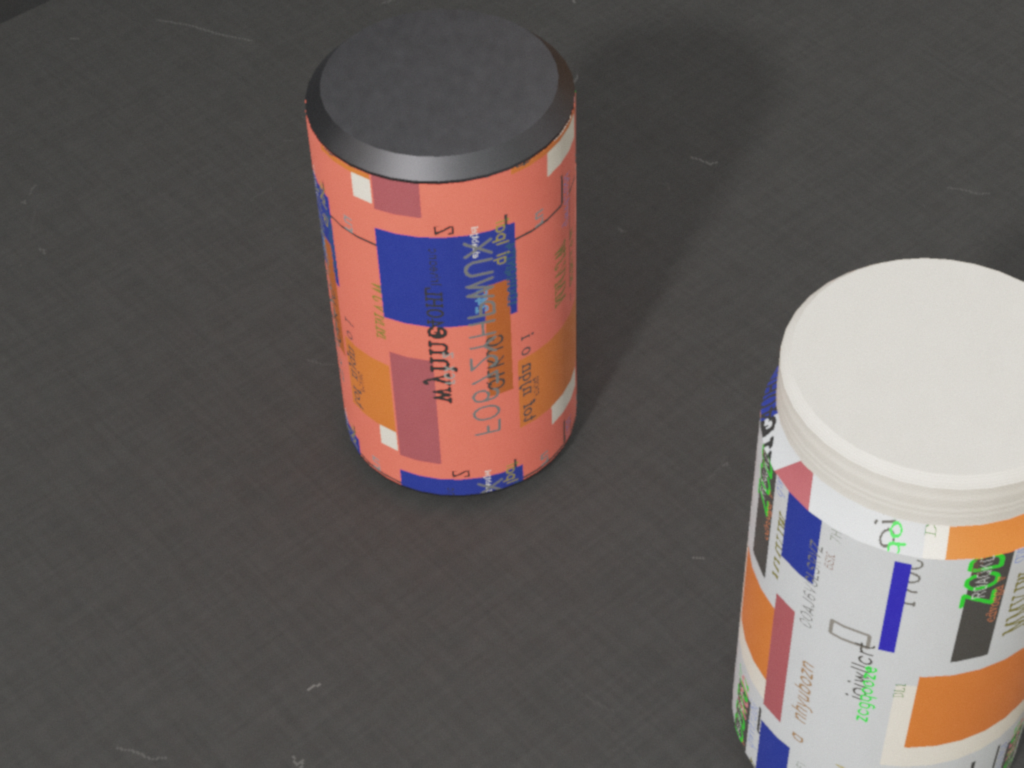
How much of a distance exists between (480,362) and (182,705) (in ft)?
0.380

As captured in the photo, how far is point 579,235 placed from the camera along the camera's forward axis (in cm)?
60.9

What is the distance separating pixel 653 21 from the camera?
0.686m

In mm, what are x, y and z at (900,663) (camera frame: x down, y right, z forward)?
(59, 82, 404)

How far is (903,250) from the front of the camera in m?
0.600

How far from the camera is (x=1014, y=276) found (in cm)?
59.1

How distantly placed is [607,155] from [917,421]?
0.276 meters

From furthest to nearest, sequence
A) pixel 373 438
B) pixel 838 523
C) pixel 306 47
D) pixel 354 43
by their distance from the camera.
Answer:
pixel 306 47 → pixel 373 438 → pixel 354 43 → pixel 838 523

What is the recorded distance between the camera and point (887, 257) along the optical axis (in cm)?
59.8

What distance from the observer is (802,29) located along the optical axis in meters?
0.680

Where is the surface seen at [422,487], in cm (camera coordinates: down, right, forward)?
(2.8, -2.5, 53.0)

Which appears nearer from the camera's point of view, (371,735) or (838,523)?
(838,523)

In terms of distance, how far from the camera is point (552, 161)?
0.462m

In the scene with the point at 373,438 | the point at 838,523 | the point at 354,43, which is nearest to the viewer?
the point at 838,523

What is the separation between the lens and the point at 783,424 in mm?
392

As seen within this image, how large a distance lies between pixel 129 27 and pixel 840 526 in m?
0.400

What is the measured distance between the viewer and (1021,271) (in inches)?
23.32

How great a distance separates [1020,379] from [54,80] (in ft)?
1.319

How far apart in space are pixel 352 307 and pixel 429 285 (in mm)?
29

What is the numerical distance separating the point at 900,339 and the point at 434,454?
0.537 feet

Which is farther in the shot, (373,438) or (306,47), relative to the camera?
(306,47)

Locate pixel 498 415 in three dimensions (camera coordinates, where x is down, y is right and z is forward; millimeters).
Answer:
(8, -4, 510)
